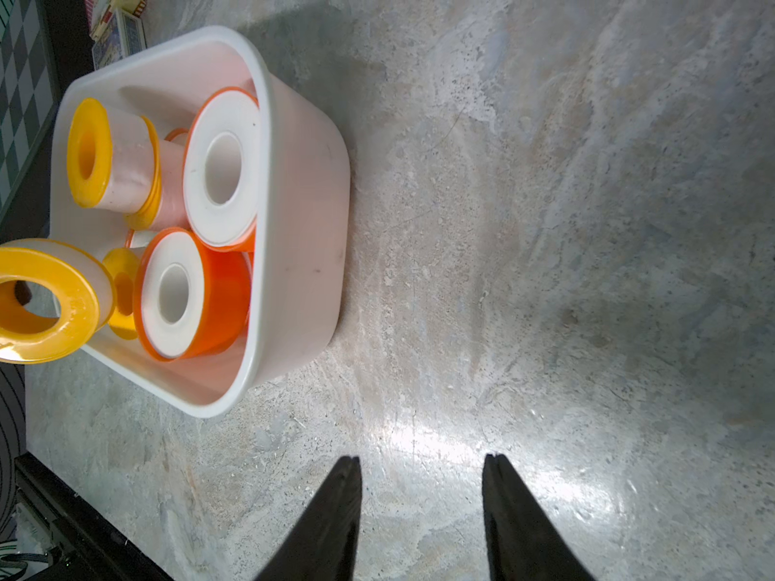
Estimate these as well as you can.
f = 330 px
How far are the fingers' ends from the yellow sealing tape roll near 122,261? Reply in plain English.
23.7 cm.

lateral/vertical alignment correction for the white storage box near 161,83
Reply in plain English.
Correction is 14.3 cm left and 10.1 cm up.

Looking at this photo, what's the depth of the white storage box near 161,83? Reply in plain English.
It's about 18.2 cm away.

